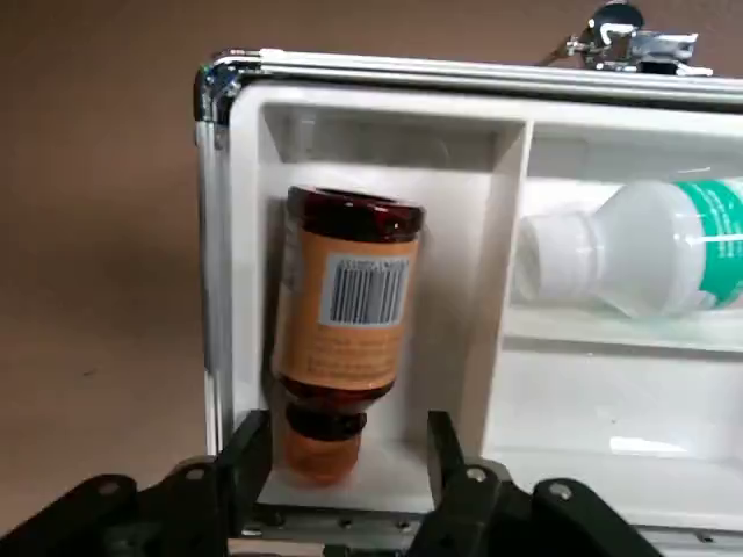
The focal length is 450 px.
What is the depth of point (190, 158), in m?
0.240
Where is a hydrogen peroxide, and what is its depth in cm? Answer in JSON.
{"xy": [644, 248], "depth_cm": 13.5}
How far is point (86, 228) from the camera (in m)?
0.250
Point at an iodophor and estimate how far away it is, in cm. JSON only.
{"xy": [346, 315], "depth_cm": 13.3}
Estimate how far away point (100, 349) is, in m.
0.267
